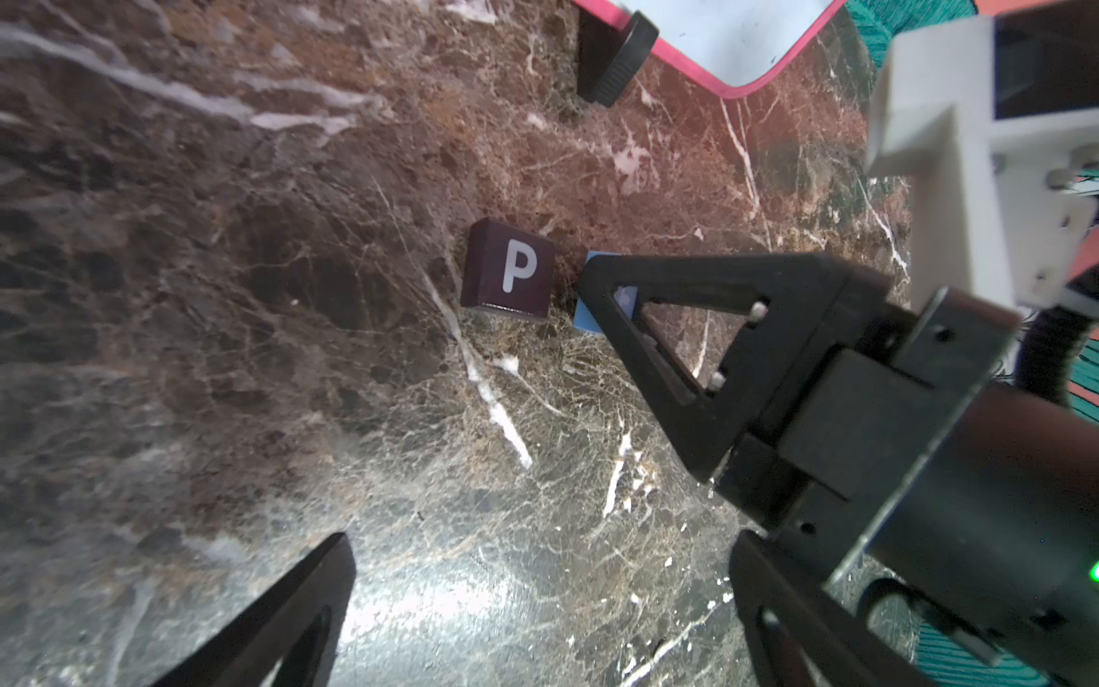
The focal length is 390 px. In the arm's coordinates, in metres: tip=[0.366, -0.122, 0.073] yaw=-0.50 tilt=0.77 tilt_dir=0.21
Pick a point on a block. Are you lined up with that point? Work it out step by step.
Block: pixel (509, 256)
Spot straight below the gripper: (447, 482)
Gap right in the image ≈ 0.016 m
Gap up in the image ≈ 0.076 m
Image right, in the arm's axes = (cos(yaw), sin(yaw)) = (cos(-0.50), sin(-0.50)) = (0.878, -0.479)
Image up, in the arm's axes = (-sin(yaw), cos(yaw)) = (0.479, 0.878)
Move = gap right × image right + gap up × image up = 0.016 × (0.878, -0.479) + 0.076 × (0.479, 0.878) = (0.050, 0.059) m
Target = tip + move = (0.366, -0.122) + (0.050, 0.059) = (0.416, -0.063) m
Distance to move = √(0.050² + 0.059²) = 0.077 m
Lined up (within 0.02 m)? 0.077 ≥ 0.02, so no
